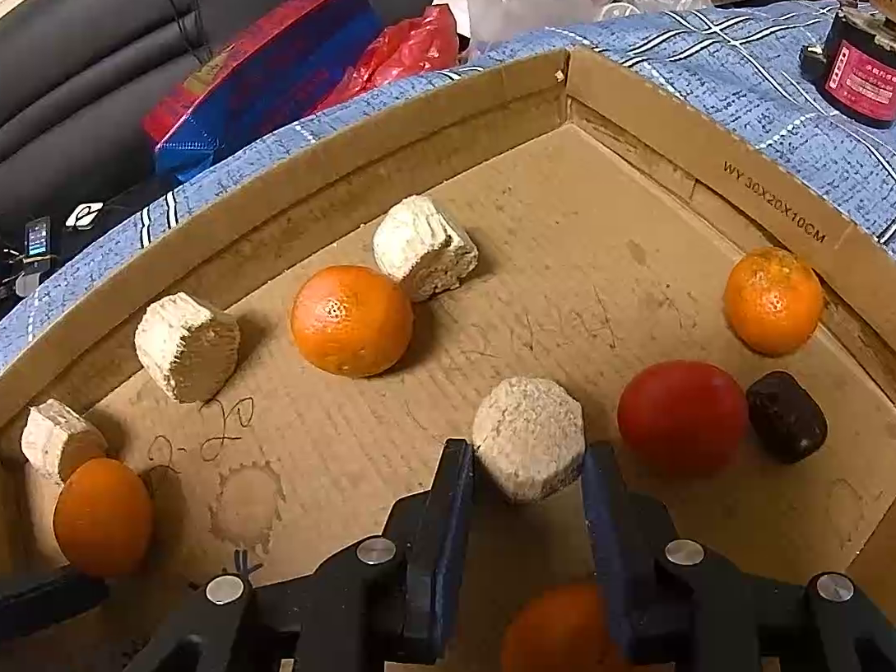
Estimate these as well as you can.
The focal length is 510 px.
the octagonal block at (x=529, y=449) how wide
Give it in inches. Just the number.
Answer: 1.1
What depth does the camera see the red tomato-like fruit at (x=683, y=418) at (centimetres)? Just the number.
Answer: 11.1
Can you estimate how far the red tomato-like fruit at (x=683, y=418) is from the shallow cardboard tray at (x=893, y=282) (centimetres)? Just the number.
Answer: 8.0
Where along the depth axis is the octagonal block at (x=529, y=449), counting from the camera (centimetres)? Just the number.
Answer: 11.4
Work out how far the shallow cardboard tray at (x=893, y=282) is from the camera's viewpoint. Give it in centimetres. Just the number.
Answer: 11.9
